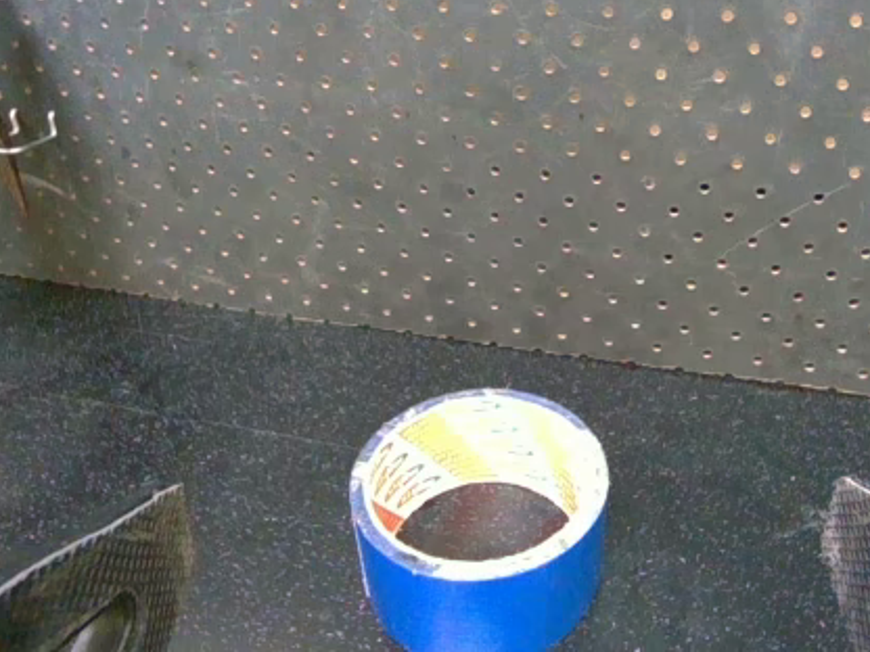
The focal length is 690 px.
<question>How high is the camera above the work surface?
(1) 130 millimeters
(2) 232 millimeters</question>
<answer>2</answer>
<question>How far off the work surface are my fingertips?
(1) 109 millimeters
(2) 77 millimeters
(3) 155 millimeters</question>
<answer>3</answer>
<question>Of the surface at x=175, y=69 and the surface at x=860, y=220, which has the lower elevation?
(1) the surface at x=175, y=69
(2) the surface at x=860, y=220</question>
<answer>2</answer>
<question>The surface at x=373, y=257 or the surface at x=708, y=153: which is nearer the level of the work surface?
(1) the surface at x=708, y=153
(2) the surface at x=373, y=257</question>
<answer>2</answer>
